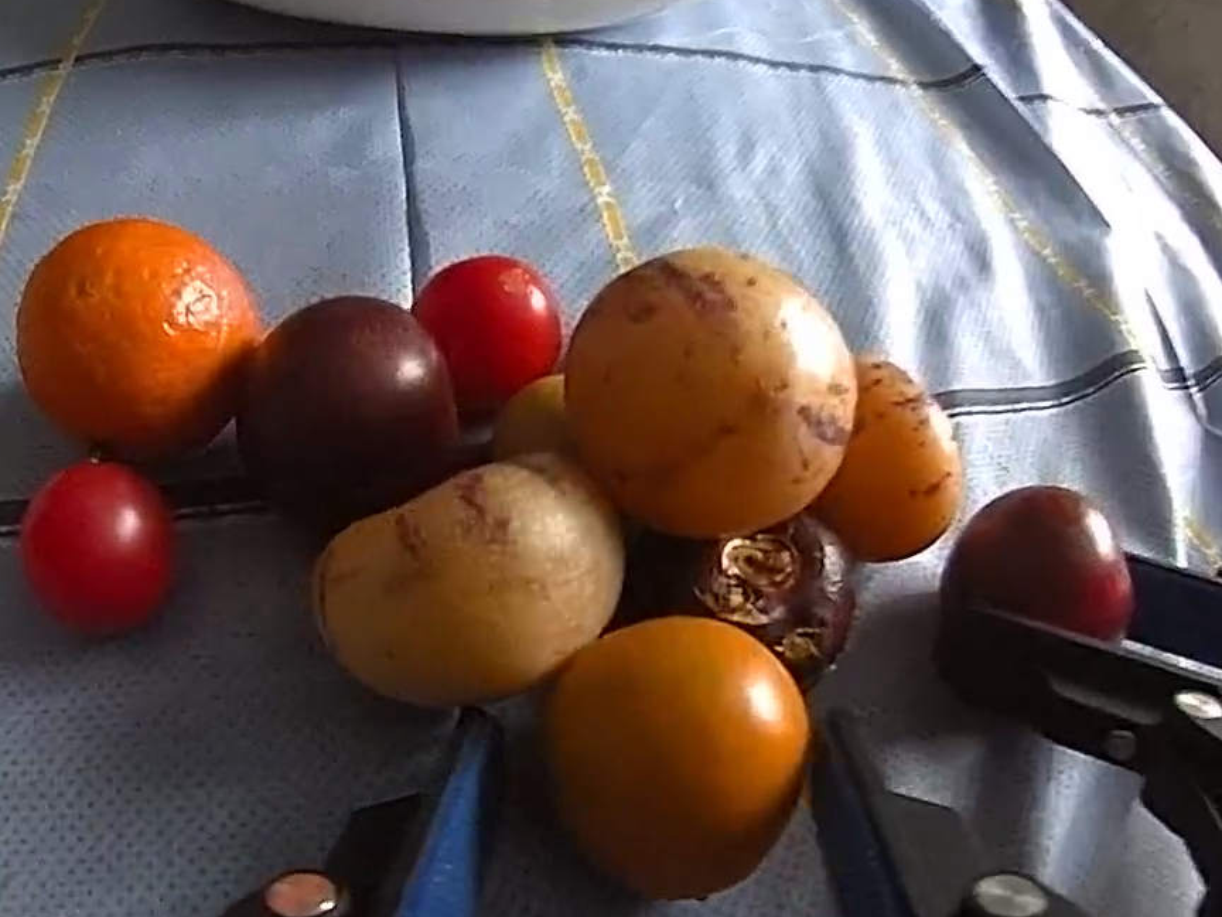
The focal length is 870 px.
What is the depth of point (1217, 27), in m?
1.118
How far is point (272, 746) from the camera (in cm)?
12.3
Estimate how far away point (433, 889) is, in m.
0.083
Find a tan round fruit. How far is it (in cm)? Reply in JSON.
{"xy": [710, 379], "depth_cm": 11.5}
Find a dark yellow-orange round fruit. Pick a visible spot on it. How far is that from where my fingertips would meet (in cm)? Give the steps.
Where the fingertips would meet: pixel (653, 746), depth: about 13.1 cm
Dark yellow-orange round fruit: pixel (671, 725), depth: about 10.6 cm
Ahead = object depth - fingertip depth = 10.6 - 13.1 = -2.5 cm
Right of the fingertips: about 0.2 cm
Down from the fingertips: about -0.9 cm
Total distance = sqrt(ahead^2 + right^2 + down^2) = sqrt((-2.5)^2 + 0.2^2 + (-0.9)^2) = 2.7 cm
